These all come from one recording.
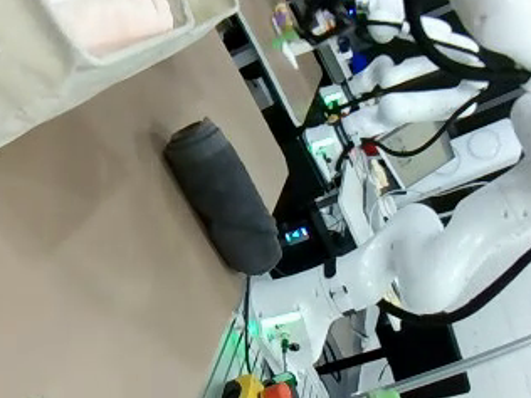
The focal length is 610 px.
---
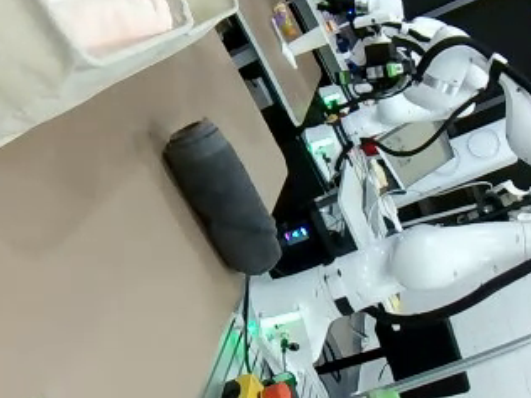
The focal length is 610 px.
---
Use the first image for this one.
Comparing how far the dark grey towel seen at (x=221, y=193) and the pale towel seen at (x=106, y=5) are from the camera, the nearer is the pale towel.
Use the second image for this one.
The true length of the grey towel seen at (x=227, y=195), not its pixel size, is 8.3 in.
